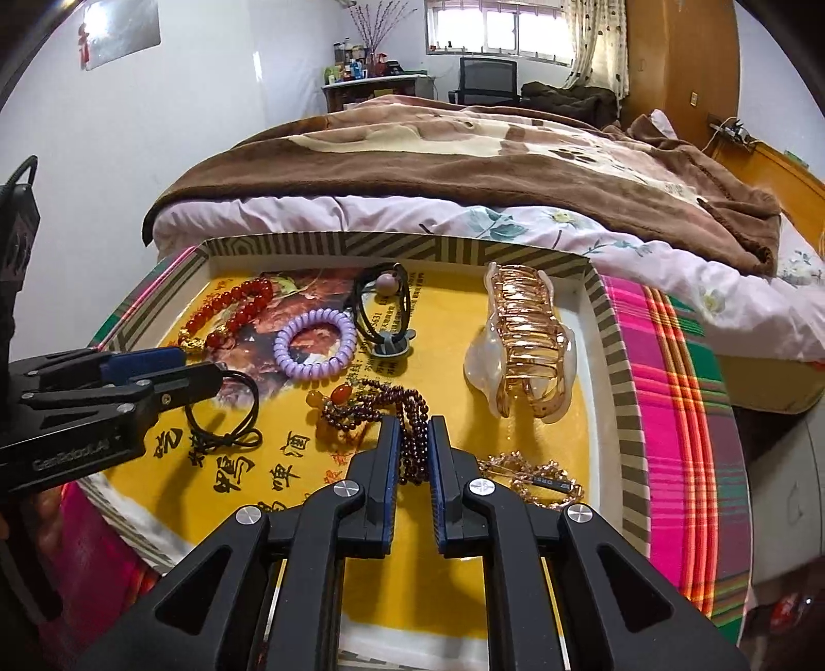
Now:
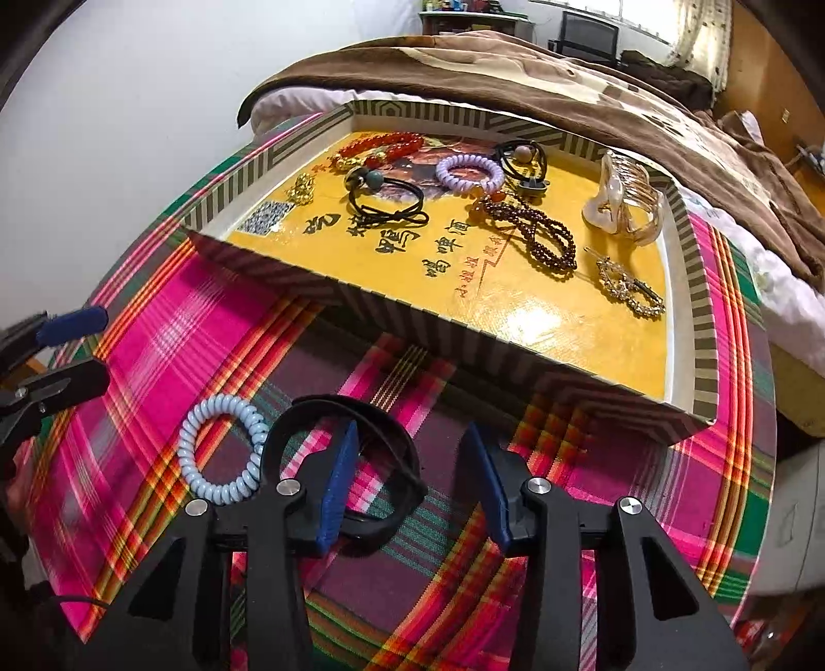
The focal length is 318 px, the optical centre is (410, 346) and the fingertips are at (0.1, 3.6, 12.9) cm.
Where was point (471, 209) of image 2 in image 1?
[314, 405]
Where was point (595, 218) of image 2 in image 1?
[480, 379]
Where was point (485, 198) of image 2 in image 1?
[324, 397]
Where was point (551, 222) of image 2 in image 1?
[417, 403]
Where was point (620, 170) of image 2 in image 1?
[504, 308]
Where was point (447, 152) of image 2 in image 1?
[298, 302]
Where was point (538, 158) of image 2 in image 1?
[404, 290]
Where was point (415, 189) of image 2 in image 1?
[251, 384]
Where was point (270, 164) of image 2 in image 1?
[123, 351]
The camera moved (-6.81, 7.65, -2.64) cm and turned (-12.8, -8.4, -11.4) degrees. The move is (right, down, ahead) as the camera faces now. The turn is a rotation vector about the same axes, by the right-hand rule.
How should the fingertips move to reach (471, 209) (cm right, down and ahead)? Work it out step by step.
In image 1: (314, 405)
Lens distortion: too large to triangulate
Depth by eye ≈ 18.1 cm
Right of the camera ≈ 3.7 cm
Down from the camera ≈ -8.4 cm
Offset = (right, down, depth) − fingertips = (3.7, -8.4, 18.1) − (0.1, 3.6, 12.9) = (3.6, -12.0, 5.2) cm
Is that point where the fingertips would close? no
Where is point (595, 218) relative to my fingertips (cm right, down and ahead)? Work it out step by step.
In image 1: (480, 379)
Lens distortion: too large to triangulate
Depth by eye ≈ 17.4 cm
Right of the camera ≈ 12.4 cm
Down from the camera ≈ -8.6 cm
Offset = (right, down, depth) − fingertips = (12.4, -8.6, 17.4) − (0.1, 3.6, 12.9) = (12.3, -12.2, 4.5) cm
Is that point where the fingertips would close? no
